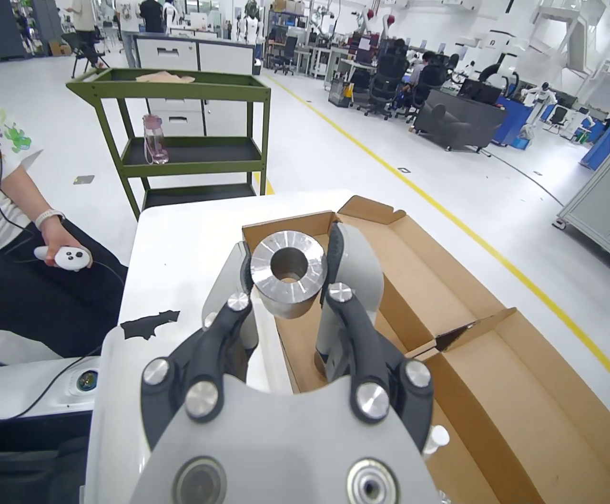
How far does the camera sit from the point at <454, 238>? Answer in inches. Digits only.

62.4

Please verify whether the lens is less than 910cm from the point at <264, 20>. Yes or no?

yes

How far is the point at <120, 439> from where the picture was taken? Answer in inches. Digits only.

10.1

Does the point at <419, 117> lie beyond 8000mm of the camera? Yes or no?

no

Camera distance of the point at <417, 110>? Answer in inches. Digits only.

148.1

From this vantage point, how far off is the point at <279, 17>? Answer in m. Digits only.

4.382

